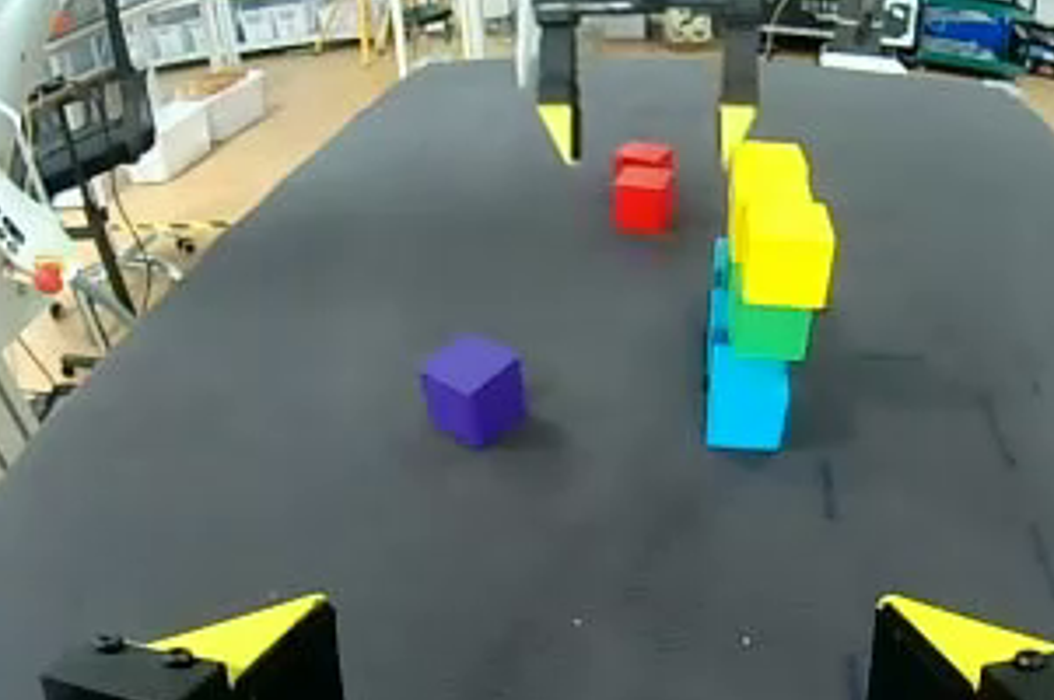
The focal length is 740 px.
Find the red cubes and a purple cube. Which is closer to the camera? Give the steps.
Red cubes: at (642, 190), depth ~ 43.0 cm
Purple cube: at (474, 383), depth ~ 28.2 cm
Depths: 28.2 < 43.0
Answer: purple cube
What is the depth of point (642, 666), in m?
0.21
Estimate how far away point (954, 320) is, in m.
0.37
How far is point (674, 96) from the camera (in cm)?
66.5
